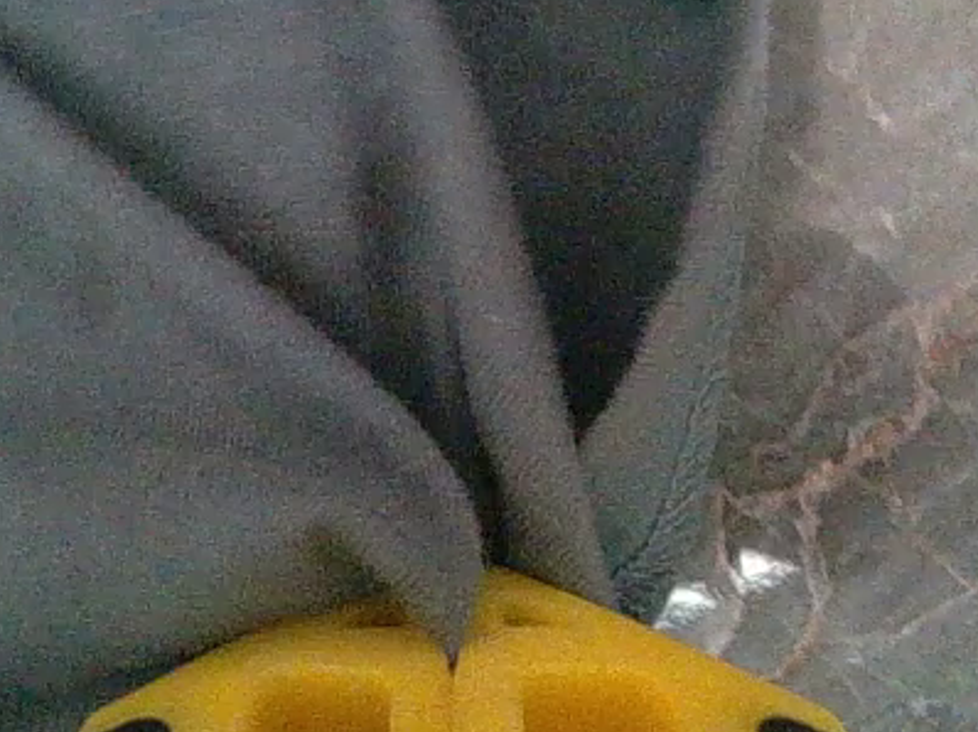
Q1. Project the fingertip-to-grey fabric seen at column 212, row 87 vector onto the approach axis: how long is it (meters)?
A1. about 0.026 m

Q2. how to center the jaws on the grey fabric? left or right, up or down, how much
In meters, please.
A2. left 0.025 m / up 0.045 m

